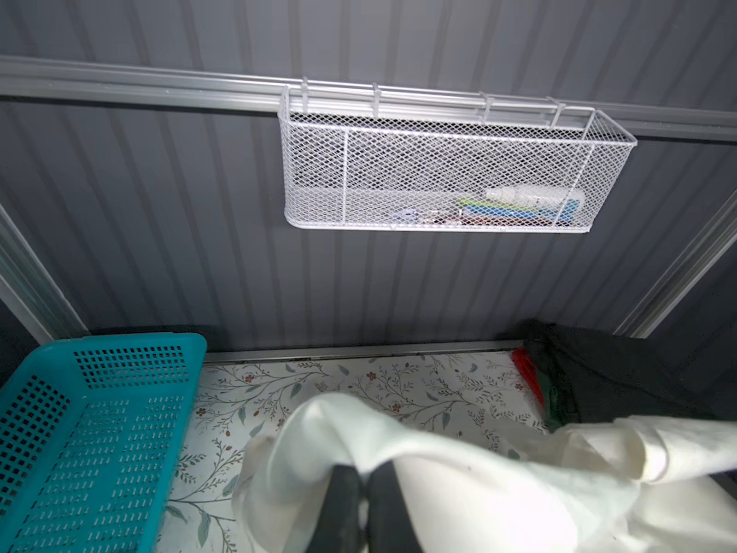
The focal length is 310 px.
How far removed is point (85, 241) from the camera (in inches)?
18.42

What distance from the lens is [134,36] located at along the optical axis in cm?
33.3

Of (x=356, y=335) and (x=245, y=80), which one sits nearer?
(x=245, y=80)

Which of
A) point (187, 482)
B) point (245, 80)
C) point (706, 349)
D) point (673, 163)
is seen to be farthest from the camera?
point (706, 349)

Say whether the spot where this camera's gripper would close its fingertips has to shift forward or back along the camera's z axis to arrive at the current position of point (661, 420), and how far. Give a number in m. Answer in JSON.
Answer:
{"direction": "forward", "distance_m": 0.118}

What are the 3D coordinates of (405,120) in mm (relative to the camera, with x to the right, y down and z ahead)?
(46, -183, 392)

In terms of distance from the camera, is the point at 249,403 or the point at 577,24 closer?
the point at 577,24

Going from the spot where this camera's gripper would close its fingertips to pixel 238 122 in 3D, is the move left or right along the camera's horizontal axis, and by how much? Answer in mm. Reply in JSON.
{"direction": "left", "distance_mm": 165}

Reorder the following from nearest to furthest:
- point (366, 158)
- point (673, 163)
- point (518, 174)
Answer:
point (366, 158)
point (518, 174)
point (673, 163)

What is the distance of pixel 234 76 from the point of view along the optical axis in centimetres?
36.4

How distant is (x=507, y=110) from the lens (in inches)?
16.03

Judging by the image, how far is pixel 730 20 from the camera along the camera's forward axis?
392 mm

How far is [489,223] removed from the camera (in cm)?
38.2

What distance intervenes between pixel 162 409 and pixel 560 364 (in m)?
0.71

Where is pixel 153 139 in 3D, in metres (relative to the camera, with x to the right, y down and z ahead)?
(-0.279, -0.166, 0.395)

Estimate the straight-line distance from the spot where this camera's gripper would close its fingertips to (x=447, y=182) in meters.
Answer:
0.36

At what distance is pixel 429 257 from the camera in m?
0.57

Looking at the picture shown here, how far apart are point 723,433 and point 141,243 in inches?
26.46

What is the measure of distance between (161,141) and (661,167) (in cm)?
75.0

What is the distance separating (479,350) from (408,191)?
0.46m

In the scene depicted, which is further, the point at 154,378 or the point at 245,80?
the point at 154,378

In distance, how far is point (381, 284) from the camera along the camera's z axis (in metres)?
0.60

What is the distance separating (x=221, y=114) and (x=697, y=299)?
0.92 meters

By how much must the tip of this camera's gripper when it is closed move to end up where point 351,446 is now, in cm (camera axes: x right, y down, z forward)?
(-0.2, -0.8, -0.9)

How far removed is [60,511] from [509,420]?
2.314 feet

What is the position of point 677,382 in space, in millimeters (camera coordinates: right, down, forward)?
(568, 182, 582)

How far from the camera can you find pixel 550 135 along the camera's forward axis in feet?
1.40
